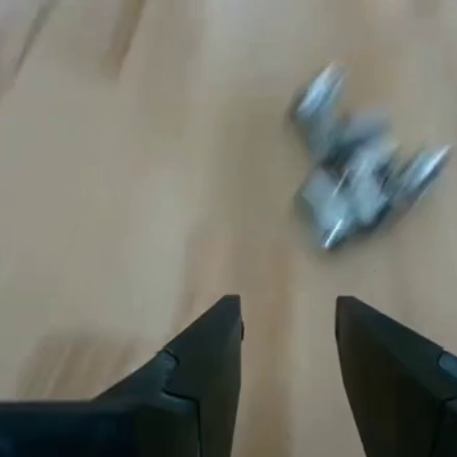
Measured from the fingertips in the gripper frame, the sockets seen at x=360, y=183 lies 43 mm right, 9 mm up and 109 mm forward.
